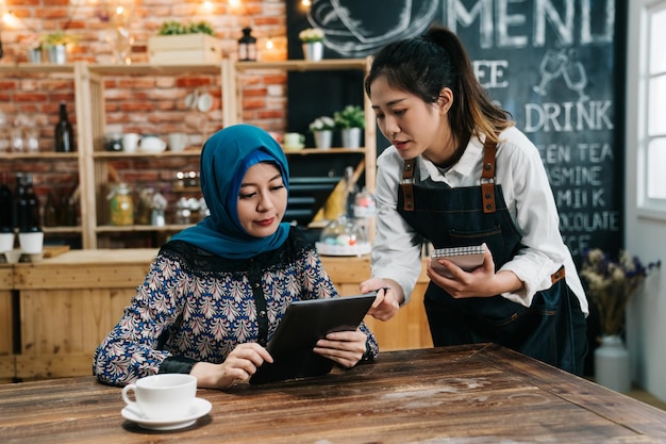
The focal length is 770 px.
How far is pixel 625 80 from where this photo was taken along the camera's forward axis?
501 centimetres

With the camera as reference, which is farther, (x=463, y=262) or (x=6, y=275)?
(x=6, y=275)

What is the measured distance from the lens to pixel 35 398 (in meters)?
1.61

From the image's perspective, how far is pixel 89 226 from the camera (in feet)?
15.6

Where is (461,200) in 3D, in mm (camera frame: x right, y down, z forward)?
(354, -59, 2129)

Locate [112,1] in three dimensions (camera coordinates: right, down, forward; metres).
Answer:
(-1.43, -1.43, 4.99)

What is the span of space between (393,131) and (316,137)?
9.30 ft

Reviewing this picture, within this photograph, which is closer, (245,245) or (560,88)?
(245,245)

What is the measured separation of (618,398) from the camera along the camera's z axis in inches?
61.1

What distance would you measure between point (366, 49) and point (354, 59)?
99mm

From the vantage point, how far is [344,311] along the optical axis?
1.66m

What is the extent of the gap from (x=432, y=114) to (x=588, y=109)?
3.31 metres

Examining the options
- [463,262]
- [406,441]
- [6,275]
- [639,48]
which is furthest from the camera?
[639,48]

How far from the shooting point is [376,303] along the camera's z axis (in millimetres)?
1947

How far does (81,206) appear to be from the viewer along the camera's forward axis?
15.9 ft

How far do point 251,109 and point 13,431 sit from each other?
3856 millimetres

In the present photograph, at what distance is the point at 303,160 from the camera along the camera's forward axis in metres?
5.05

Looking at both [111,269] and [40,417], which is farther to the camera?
[111,269]

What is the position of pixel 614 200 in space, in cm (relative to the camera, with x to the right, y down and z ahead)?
(185, -14, 507)

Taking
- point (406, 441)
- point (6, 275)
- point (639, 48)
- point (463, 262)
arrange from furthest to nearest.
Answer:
1. point (639, 48)
2. point (6, 275)
3. point (463, 262)
4. point (406, 441)

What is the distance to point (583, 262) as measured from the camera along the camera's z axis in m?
4.92

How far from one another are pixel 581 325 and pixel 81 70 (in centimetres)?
355

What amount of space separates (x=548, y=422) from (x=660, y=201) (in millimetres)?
3552
